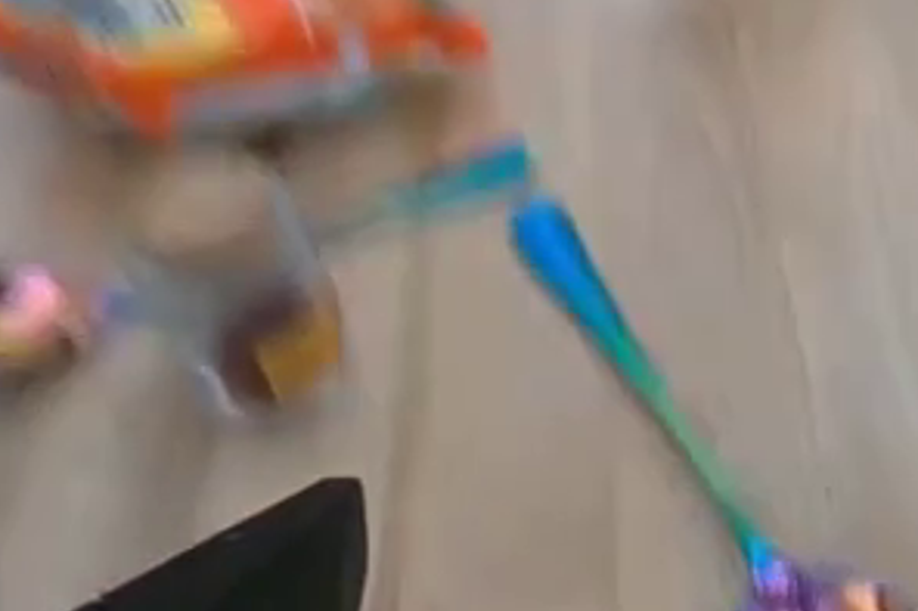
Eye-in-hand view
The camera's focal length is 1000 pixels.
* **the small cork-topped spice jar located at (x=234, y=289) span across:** 0.04 metres.
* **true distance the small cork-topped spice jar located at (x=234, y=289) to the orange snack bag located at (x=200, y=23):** 0.09 metres.
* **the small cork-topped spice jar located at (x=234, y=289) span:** 0.06 metres.
